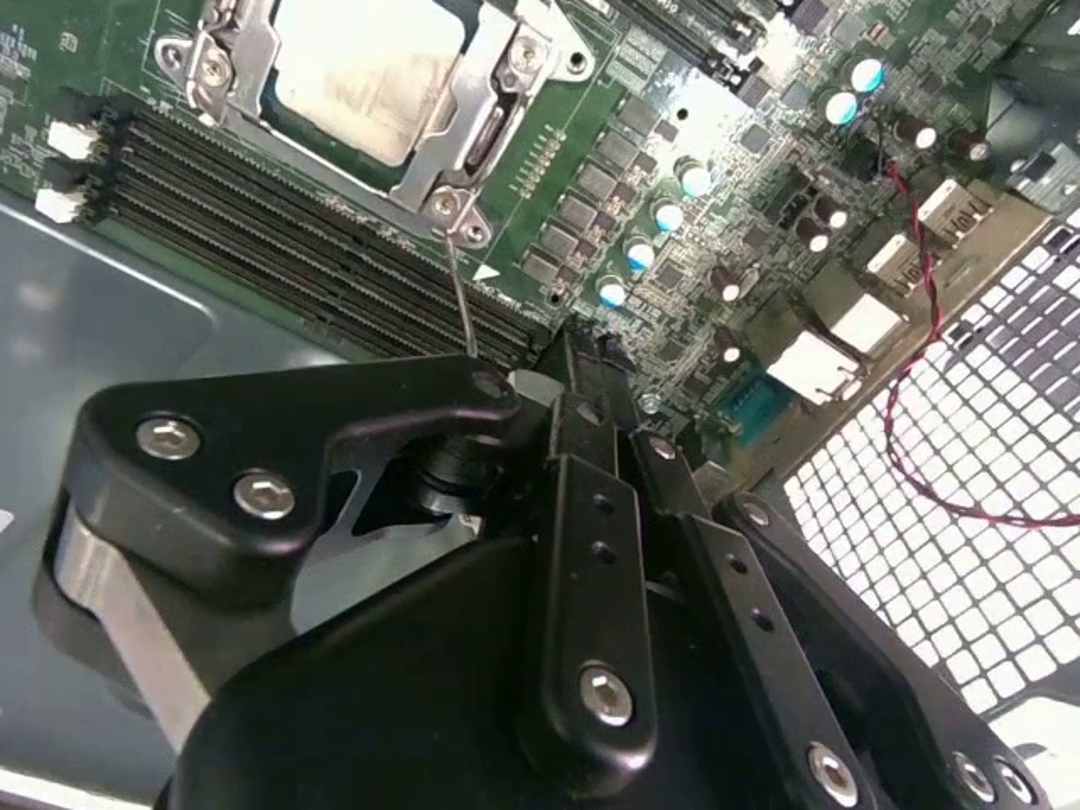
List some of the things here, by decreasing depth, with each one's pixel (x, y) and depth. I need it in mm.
black memory slot: [412, 340]; 224 mm
green circuit board: [667, 297]; 214 mm
black memory slot: [365, 282]; 213 mm
black memory slot: [232, 171]; 194 mm
metal cpu socket bracket: [225, 71]; 175 mm
metal mesh grille: [988, 419]; 154 mm

